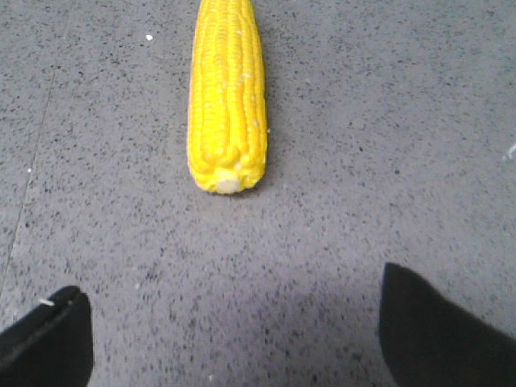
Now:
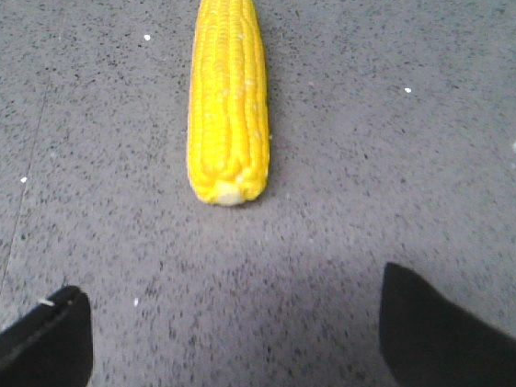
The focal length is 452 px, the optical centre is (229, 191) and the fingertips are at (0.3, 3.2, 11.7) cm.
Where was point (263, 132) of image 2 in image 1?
[261, 122]
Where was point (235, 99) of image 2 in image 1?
[234, 90]
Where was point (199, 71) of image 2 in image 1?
[199, 65]
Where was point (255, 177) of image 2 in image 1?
[253, 165]
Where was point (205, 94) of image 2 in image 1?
[205, 85]
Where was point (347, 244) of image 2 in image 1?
[342, 231]
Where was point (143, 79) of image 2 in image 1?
[144, 76]
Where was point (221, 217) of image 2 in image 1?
[220, 206]
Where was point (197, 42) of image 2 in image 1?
[197, 39]
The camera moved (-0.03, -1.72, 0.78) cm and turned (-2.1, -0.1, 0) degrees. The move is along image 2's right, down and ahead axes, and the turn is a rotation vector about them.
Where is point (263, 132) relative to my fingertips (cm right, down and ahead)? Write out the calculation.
In image 1: (261, 122)
Lens distortion: small
With the camera's turn undone = (261, 122) rotated by (2.1, 0.1, 0) degrees = (262, 105)
Shift in y = 105 - 132 = -27 px
Pixels from centre = 105 - 191 = -86 px
Depth = (focal length * move down - pixels from centre * move ahead) / shift = (452 * (-1.72) - (-86) * 0.78) / (-27) = (-777.44 - (-67.08)) / (-27) = -710.36 / (-27) = 26.3 cm
Right of the camera = (x - centre x) * depth / focal length = (263 - 229) * 26.3 / 452 = 2.0 cm
Down from the camera = (y - centre y) * depth / focal length = (132 - 191) * 26.3 / 452 = -3.4 cm
From the fingertips = (right, down, depth) - fingertips = (2.0, -3.4, 26.3) - (0.3, 3.2, 11.7) = (1.7, -6.6, 14.6) cm
Between the fingers? no
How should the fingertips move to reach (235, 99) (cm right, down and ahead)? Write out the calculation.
In image 1: (234, 90)
Lens distortion: small
With the camera's turn undone = (234, 90) rotated by (2.1, 0.1, 0) degrees = (235, 72)
Shift in y = 72 - 99 = -27 px
Pixels from centre = 72 - 191 = -119 px
Depth = (focal length * move down - pixels from centre * move ahead) / shift = (452 * (-1.72) - (-119) * 0.78) / (-27) = (-777.44 - (-92.82)) / (-27) = -684.62 / (-27) = 25.4 cm
Right of the camera = (x - centre x) * depth / focal length = (235 - 229) * 25.4 / 452 = 0.3 cm
Down from the camera = (y - centre y) * depth / focal length = (99 - 191) * 25.4 / 452 = -5.2 cm
From the fingertips = (right, down, depth) - fingertips = (0.3, -5.2, 25.4) - (0.3, 3.2, 11.7) = (0.0, -8.4, 13.7) cm
Between the fingers? no
